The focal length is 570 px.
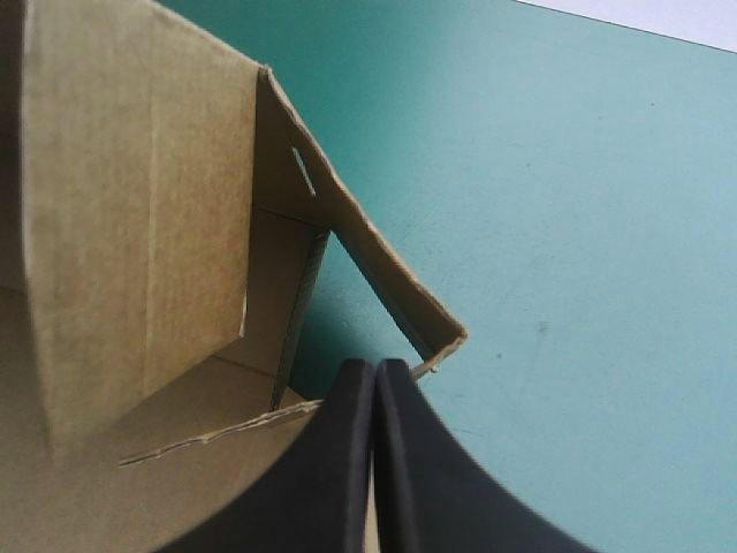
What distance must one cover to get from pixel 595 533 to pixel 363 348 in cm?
16.6

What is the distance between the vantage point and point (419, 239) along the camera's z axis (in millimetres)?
417

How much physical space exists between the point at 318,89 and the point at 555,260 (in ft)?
0.815

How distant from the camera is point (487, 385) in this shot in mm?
359

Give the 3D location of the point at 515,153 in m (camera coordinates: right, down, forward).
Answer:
(0.121, -0.079, 0.468)

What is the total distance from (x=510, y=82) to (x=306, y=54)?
7.35 inches

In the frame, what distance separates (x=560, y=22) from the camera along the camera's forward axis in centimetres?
56.5

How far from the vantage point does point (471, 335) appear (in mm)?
377

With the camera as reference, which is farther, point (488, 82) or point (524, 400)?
point (488, 82)

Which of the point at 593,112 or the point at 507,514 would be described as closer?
the point at 507,514

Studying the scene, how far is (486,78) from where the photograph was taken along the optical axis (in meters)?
0.516

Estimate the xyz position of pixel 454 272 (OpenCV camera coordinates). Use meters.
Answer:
(0.062, 0.016, 0.403)

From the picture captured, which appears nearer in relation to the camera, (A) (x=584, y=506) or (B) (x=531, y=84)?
(A) (x=584, y=506)

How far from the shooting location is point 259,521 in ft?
0.211

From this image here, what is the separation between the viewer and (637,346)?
37.8 cm

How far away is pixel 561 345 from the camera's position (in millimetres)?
376

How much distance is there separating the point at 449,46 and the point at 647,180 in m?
0.215

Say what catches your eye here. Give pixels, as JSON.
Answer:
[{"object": "box", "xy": [138, 229]}]
